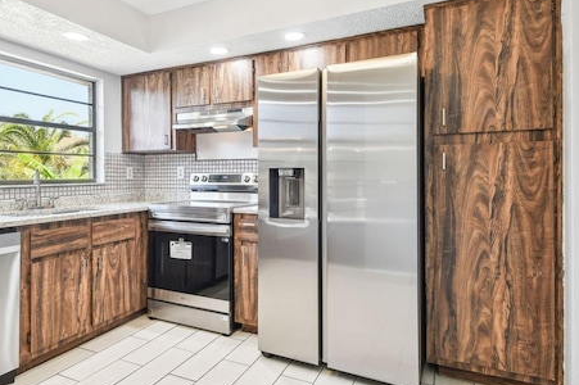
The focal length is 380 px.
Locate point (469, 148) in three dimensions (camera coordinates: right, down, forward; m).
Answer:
(1.00, -0.26, 2.29)

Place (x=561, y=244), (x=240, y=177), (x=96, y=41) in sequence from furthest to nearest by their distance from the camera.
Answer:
1. (x=240, y=177)
2. (x=96, y=41)
3. (x=561, y=244)

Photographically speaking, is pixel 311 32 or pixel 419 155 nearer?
pixel 419 155

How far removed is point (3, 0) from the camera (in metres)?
1.94

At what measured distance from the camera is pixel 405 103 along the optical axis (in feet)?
7.06

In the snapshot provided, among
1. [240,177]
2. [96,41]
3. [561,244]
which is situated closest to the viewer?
[561,244]

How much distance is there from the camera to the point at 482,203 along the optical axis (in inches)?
89.5

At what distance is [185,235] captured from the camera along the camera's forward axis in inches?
116

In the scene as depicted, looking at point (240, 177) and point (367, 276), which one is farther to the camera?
point (240, 177)

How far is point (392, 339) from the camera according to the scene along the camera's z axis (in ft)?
7.36

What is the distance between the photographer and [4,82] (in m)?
2.67

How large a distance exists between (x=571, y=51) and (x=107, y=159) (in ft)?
11.4

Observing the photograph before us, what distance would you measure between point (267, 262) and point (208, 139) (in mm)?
1552

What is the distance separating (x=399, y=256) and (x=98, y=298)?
207cm

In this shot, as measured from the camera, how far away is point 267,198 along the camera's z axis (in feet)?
8.32

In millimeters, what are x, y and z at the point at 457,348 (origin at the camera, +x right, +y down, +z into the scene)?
(935, 876, 2358)

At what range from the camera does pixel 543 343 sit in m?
2.21

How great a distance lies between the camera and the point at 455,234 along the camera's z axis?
2333 millimetres

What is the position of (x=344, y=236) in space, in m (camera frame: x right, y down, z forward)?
(0.31, 0.25, 2.32)

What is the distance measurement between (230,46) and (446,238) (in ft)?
6.57

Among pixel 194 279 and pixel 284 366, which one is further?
pixel 194 279

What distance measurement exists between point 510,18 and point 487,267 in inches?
53.3

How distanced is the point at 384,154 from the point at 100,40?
2143 millimetres
